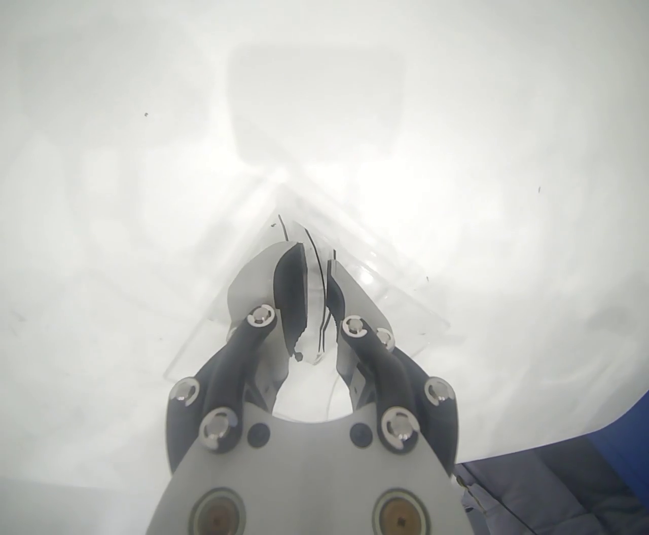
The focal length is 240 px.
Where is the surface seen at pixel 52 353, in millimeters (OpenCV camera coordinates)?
(-174, 57, 148)

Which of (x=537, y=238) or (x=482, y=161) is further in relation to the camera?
(x=537, y=238)

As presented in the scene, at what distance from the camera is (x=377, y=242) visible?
0.445ft

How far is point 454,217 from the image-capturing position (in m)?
0.133

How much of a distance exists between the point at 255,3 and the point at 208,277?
122 millimetres

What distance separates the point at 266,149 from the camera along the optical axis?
10.9 centimetres

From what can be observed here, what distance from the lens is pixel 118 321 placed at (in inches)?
5.61

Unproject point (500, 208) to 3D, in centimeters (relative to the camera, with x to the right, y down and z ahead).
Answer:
(10.5, -3.4, 13.4)

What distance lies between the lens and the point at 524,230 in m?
0.142

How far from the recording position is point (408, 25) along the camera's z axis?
3.60 inches

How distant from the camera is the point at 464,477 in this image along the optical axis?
0.526 metres

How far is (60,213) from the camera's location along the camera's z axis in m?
0.111

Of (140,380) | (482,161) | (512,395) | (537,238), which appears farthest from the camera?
(512,395)

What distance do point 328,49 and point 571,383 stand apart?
1.244ft

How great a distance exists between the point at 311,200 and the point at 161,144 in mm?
71

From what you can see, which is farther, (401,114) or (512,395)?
(512,395)

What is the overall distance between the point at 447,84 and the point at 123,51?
5.31 inches
